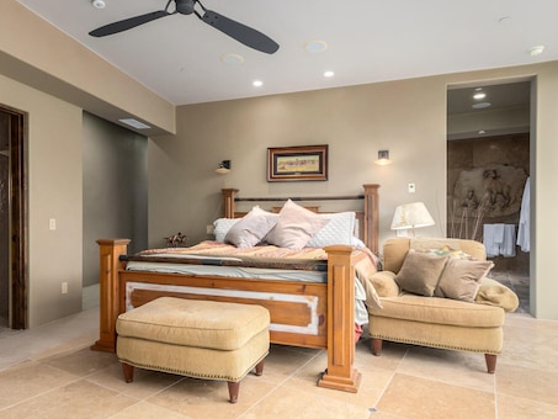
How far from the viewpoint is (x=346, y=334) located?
2.19m

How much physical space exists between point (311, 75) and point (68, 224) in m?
3.28

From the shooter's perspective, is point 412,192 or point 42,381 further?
point 412,192

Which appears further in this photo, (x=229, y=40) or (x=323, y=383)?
(x=229, y=40)

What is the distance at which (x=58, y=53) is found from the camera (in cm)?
310

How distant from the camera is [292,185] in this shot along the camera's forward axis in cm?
470

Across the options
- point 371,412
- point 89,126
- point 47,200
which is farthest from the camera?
point 89,126

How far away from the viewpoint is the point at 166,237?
514cm

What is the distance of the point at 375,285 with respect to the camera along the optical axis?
270 centimetres

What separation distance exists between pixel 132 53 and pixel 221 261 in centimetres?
249

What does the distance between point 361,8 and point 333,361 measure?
267 cm

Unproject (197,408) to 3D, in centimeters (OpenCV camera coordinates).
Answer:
(-46, 111, 190)

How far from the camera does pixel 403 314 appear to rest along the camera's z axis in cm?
258

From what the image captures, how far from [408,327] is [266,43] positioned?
2338 mm

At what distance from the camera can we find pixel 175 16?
9.45 feet

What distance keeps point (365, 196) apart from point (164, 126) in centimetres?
295

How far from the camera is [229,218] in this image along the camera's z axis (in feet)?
15.4

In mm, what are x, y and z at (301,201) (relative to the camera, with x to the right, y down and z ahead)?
(286, -101, 4627)

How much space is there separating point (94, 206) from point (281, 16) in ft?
14.1

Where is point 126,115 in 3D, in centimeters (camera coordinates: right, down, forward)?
(-189, -116, 424)

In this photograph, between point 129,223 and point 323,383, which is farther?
point 129,223

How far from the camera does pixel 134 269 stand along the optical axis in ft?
8.87

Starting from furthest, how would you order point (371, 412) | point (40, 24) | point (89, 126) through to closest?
point (89, 126) → point (40, 24) → point (371, 412)
